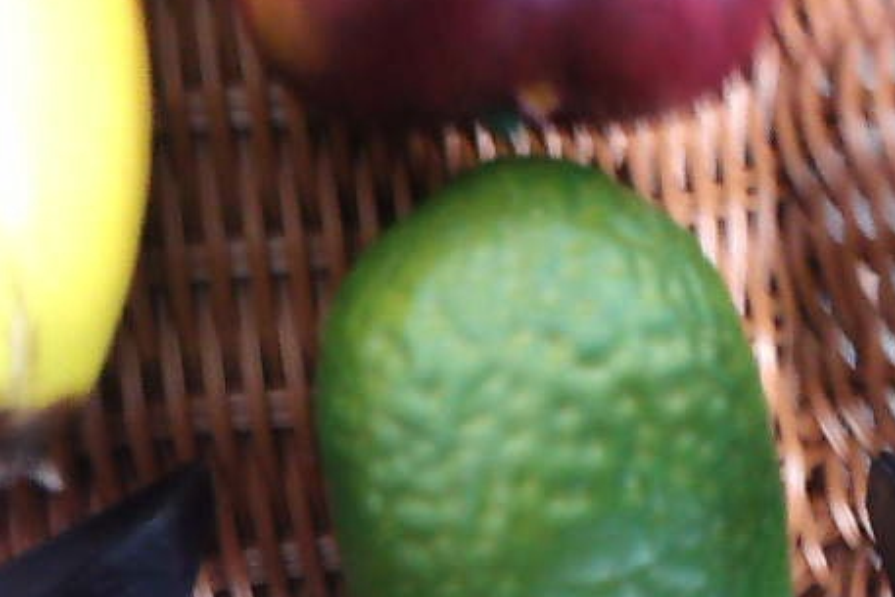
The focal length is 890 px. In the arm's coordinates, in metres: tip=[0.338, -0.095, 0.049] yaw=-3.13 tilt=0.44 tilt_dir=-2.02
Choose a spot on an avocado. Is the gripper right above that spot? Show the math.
Avocado: pixel (561, 464)
Going straight down, the gripper lands at: (550, 482)
Error right in the image: about -0.007 m
Error up in the image: about 0.008 m
Image right, in the arm's axes = (cos(yaw), sin(yaw)) = (cos(-3.13), sin(-3.13)) = (-1.000, -0.012)
Image up, in the arm's axes = (-sin(yaw), cos(yaw)) = (0.012, -1.000)
Move = error right * image right + error up * image up = -0.007 * (-1.000, -0.012) + 0.008 * (0.012, -1.000) = (0.007, -0.008) m
New position = tip + move = (0.338, -0.095) + (0.007, -0.008) = (0.345, -0.103) m
Length of the move = sqrt(0.007^2 + (-0.008)^2) = 0.011 m
Lined up (within 0.02 m)? 0.011 < 0.02, so yes
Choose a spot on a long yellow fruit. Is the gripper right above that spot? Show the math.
Long yellow fruit: pixel (12, 92)
Going straight down, the gripper lands at: (550, 482)
Error right in the image: about -0.059 m
Error up in the image: about 0.046 m
Image right, in the arm's axes = (cos(yaw), sin(yaw)) = (cos(-3.13), sin(-3.13)) = (-1.000, -0.012)
Image up, in the arm's axes = (-sin(yaw), cos(yaw)) = (0.012, -1.000)
Move = error right * image right + error up * image up = -0.059 * (-1.000, -0.012) + 0.046 * (0.012, -1.000) = (0.060, -0.045) m
New position = tip + move = (0.338, -0.095) + (0.060, -0.045) = (0.398, -0.140) m
Length of the move = sqrt(0.060^2 + (-0.045)^2) = 0.075 m
Lined up (within 0.02 m)? 0.075 >= 0.02, so no
